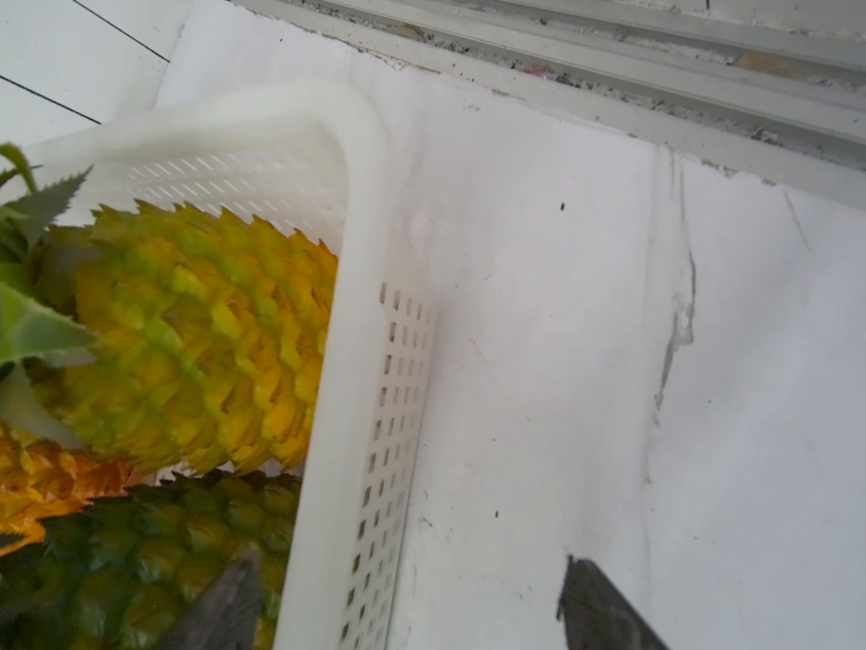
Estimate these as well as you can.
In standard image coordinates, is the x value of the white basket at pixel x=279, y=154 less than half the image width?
yes
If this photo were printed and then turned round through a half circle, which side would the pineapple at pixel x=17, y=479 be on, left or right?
right
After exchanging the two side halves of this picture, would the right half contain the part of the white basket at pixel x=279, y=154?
yes
